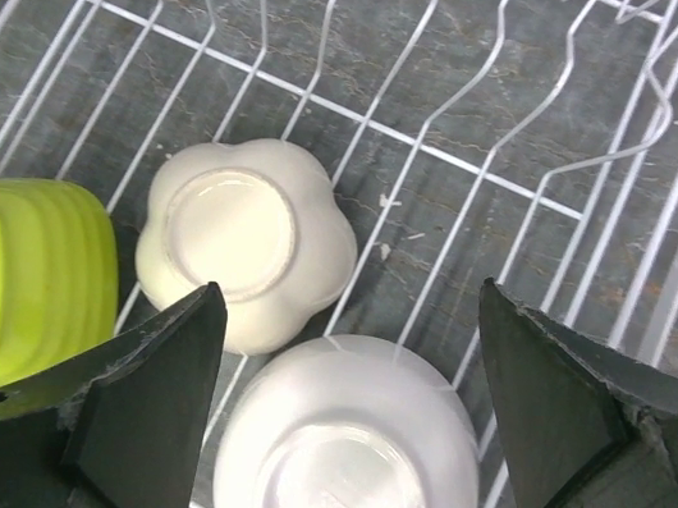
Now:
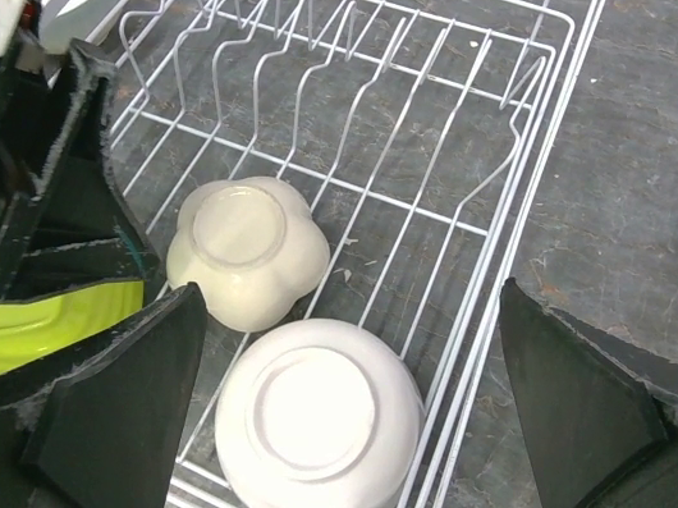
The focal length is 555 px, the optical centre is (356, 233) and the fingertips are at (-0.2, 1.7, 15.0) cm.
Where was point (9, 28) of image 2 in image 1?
out of view
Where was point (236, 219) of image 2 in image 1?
[224, 223]
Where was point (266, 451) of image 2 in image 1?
out of view
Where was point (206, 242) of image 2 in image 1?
[185, 254]
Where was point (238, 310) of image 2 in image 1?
[237, 339]
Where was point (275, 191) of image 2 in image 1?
[281, 172]
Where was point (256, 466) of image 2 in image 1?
out of view
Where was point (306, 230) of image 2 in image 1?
[326, 226]
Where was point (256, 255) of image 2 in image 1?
[254, 279]
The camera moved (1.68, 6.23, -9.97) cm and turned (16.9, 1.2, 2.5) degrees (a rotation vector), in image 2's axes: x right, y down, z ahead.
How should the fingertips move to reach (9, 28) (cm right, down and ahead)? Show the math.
Same point in image 1: out of view, so can't triangulate
Depth by eye ≈ 16.7 cm
Right of the camera ≈ -10.6 cm
Down from the camera ≈ -6.2 cm
Offset = (right, down, depth) − fingertips = (-10.6, -6.2, 16.7) − (-0.2, 1.7, 15.0) = (-10.4, -7.9, 1.7) cm
Is that point where the fingertips would close? no
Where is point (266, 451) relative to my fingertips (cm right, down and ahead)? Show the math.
Same point in image 1: out of view, so can't triangulate
Depth by eye ≈ 24.4 cm
Right of the camera = (x − centre x) × depth ÷ focal length = (266 − 356) × 24.4 ÷ 555 = -4.0 cm
Down from the camera = (y − centre y) × depth ÷ focal length = (451 − 233) × 24.4 ÷ 555 = 9.6 cm
Offset = (right, down, depth) − fingertips = (-4.0, 9.6, 24.4) − (-0.2, 1.7, 15.0) = (-3.8, 7.9, 9.4) cm
Is that point where the fingertips would close? no
